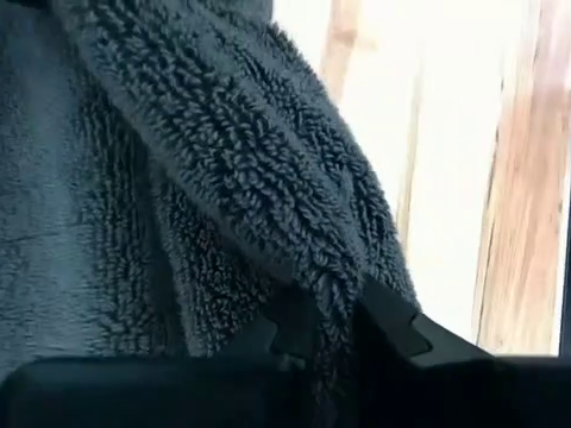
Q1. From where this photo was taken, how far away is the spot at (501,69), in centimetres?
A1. Somewhere near 19.6 centimetres.

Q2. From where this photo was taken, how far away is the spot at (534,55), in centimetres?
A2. Somewhere near 20.2 centimetres.

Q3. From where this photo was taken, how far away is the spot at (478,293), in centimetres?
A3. Somewhere near 18.2 centimetres.

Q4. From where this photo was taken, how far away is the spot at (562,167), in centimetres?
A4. Somewhere near 19.5 centimetres.

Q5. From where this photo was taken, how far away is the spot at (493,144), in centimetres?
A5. Somewhere near 19.1 centimetres.

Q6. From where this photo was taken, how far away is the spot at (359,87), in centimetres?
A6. Somewhere near 17.5 centimetres.

